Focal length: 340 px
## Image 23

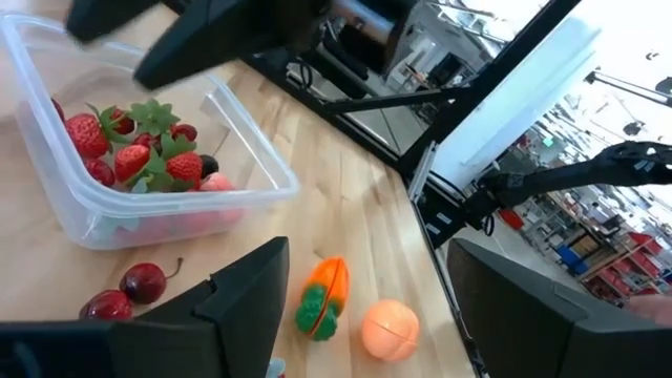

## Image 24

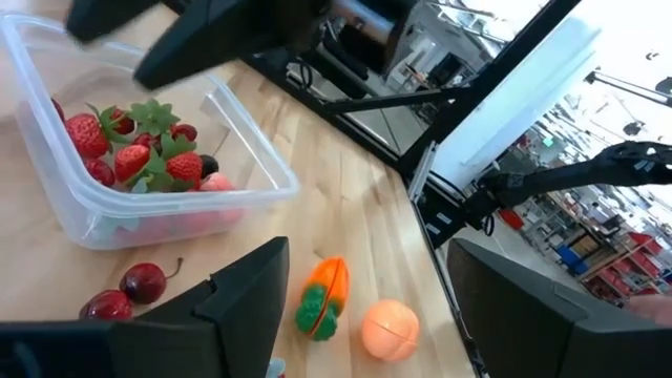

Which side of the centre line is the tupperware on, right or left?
left

